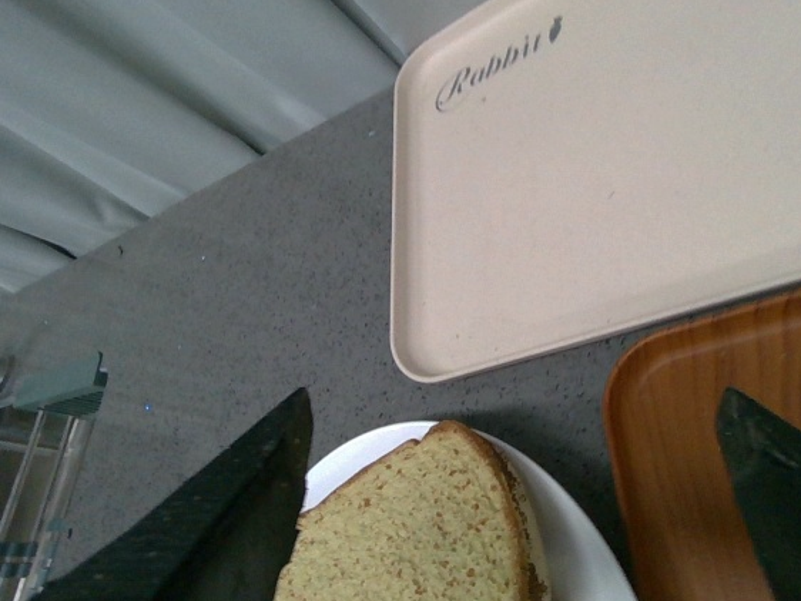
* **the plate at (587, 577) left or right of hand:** Right
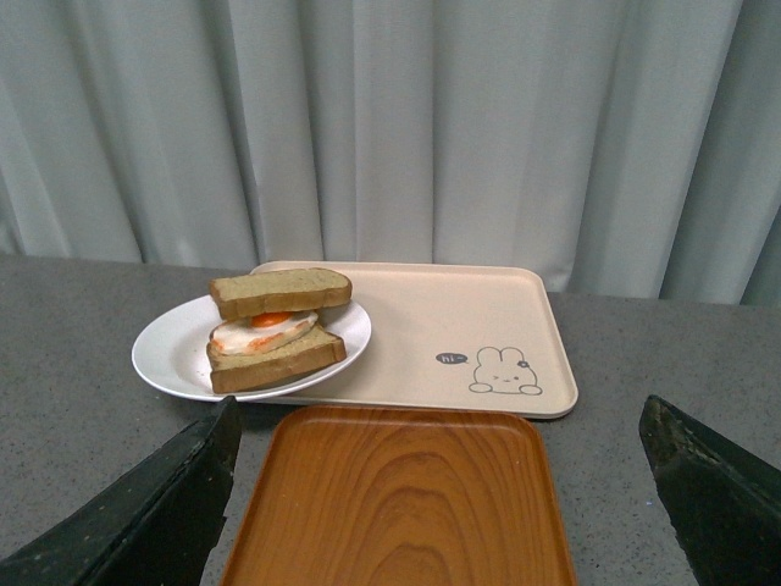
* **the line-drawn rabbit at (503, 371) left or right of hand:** Right
